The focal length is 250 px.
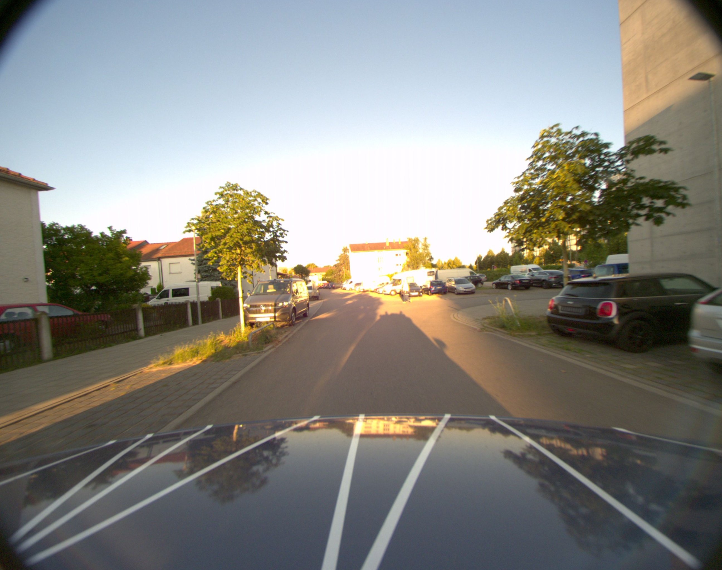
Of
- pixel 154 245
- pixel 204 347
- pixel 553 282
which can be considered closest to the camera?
pixel 204 347

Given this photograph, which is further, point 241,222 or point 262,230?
point 262,230

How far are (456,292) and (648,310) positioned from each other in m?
19.5

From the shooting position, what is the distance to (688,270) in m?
8.63

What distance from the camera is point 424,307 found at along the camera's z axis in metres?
16.0

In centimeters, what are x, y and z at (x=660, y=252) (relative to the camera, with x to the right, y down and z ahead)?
(1100, -131, 934)

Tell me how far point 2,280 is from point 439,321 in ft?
50.9

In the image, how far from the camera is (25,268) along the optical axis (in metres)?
9.08

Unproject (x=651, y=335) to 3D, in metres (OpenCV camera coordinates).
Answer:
(5.27, 0.86, 4.62)

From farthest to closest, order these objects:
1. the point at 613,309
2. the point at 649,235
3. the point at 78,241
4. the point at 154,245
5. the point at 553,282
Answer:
the point at 154,245 > the point at 553,282 > the point at 78,241 > the point at 649,235 > the point at 613,309

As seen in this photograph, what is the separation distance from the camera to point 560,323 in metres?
5.60

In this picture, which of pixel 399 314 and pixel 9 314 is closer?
pixel 9 314

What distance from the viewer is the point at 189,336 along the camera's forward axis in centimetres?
961

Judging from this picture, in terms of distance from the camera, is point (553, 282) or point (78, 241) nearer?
point (78, 241)

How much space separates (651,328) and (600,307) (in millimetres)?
777

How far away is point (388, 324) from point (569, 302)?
5946mm

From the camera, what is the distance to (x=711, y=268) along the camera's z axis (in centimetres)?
808

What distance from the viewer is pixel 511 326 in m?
7.37

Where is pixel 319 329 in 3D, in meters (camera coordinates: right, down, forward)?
(-1.68, 1.63, 9.95)

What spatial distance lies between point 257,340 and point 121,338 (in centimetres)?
486

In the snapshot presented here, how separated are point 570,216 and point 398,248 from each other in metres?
64.4

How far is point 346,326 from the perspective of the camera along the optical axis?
1036 cm

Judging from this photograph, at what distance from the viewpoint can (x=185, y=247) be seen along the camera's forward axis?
32.1 meters
